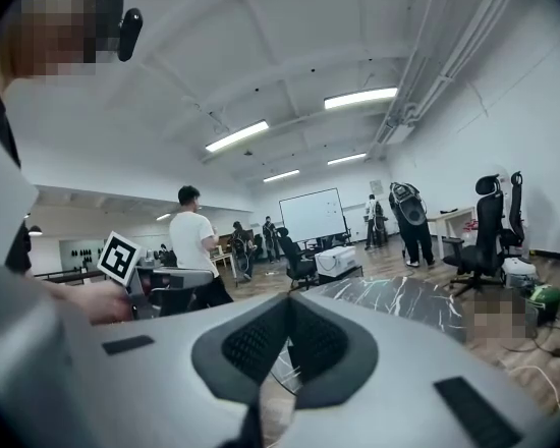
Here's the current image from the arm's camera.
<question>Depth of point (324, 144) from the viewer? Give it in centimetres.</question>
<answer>425.7</answer>
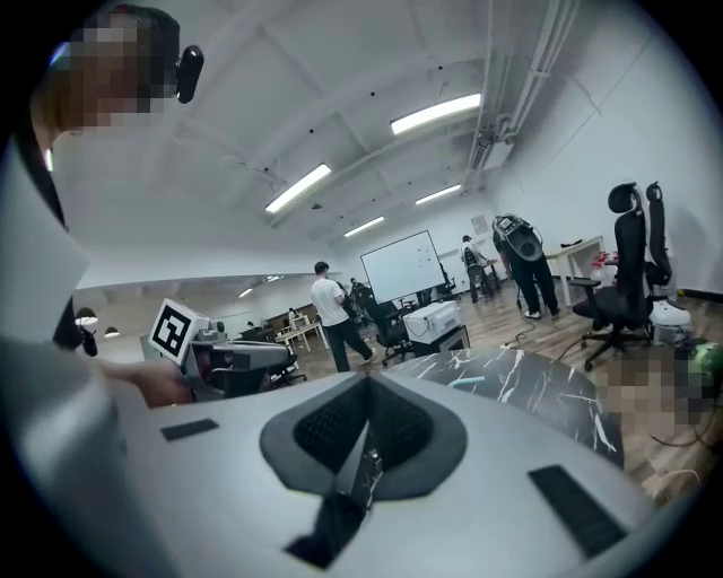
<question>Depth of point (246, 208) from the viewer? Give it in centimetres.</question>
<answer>303.5</answer>
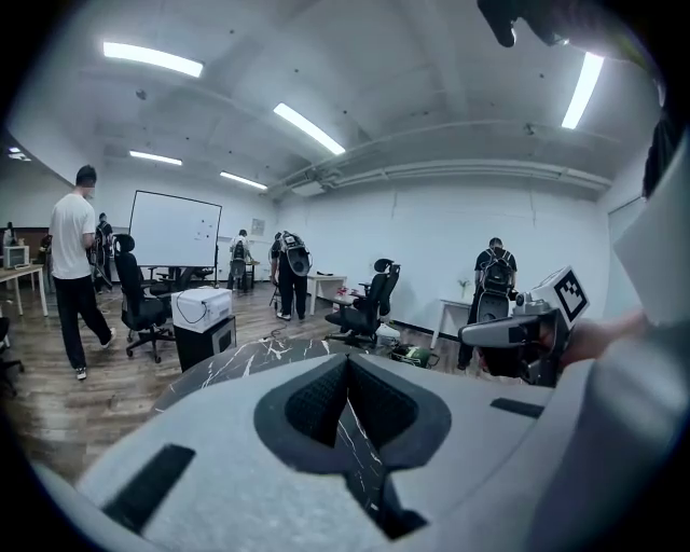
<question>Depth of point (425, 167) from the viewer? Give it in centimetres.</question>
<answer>221.5</answer>
